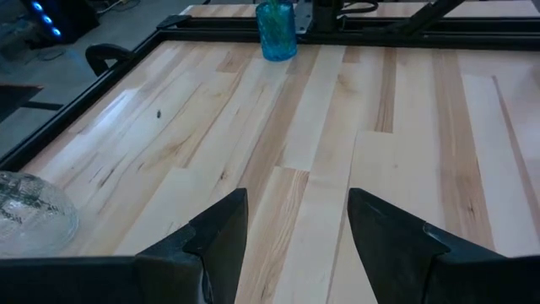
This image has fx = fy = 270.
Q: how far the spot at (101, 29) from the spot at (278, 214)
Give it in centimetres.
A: 363.6
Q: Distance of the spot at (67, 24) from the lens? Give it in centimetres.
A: 276.4
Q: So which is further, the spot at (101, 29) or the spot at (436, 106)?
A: spot at (101, 29)
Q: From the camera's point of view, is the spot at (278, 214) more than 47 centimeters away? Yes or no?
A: No.
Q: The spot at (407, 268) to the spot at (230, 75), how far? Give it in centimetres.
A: 46.0
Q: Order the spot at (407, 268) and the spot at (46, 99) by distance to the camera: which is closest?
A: spot at (407, 268)
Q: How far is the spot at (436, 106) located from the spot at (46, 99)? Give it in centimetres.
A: 275.1
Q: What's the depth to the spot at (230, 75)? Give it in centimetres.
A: 48.2
